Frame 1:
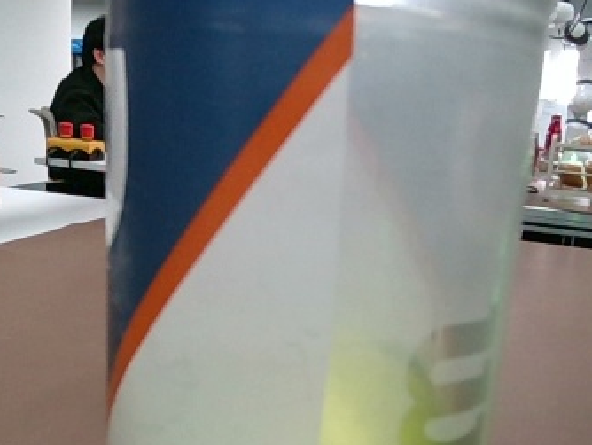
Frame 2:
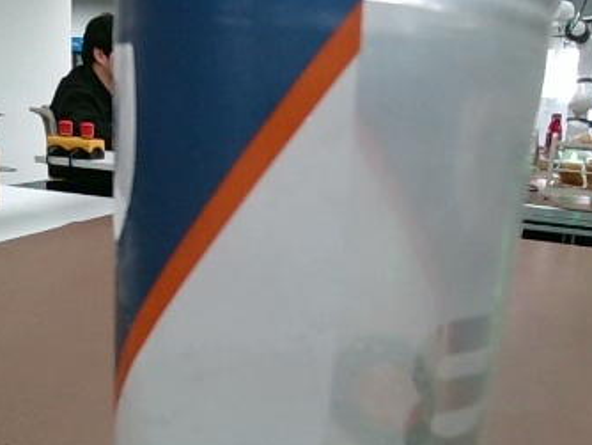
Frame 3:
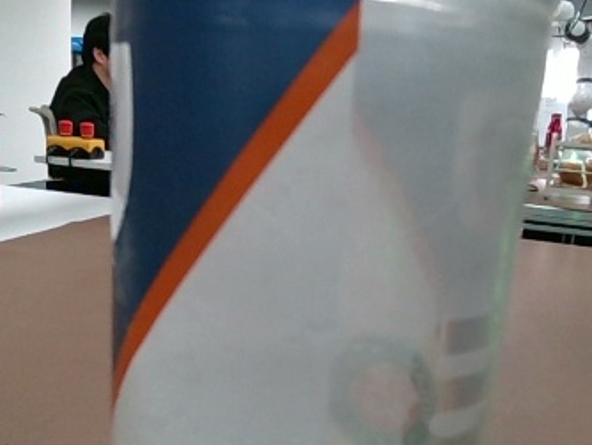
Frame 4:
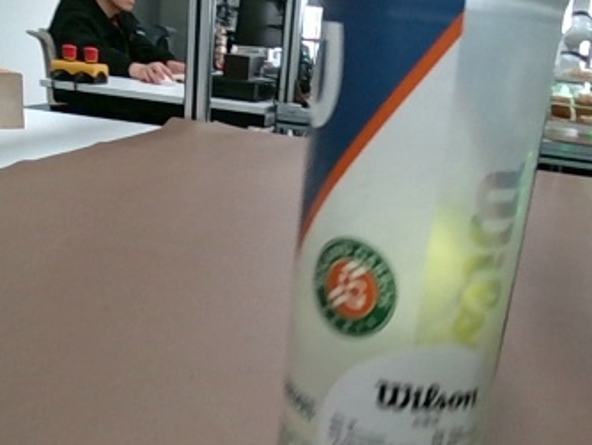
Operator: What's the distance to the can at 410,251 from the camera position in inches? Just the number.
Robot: 7.5
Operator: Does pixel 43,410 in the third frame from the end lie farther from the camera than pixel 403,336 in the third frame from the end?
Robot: Yes
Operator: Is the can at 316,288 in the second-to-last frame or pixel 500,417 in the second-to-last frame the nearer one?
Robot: can at 316,288 in the second-to-last frame
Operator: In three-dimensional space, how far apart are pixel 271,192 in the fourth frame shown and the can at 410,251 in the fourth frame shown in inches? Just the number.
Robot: 26.8
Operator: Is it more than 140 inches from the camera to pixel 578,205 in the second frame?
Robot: No
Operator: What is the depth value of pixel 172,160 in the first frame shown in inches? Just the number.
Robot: 3.6
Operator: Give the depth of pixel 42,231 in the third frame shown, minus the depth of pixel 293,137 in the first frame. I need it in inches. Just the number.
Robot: 33.4
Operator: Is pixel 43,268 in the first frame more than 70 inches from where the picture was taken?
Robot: No
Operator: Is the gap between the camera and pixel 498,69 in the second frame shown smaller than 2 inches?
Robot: No
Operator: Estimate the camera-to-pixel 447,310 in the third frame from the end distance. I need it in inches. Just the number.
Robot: 3.6
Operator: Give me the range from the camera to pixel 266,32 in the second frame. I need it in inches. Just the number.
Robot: 3.3
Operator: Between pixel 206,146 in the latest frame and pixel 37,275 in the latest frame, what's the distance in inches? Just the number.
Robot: 26.0
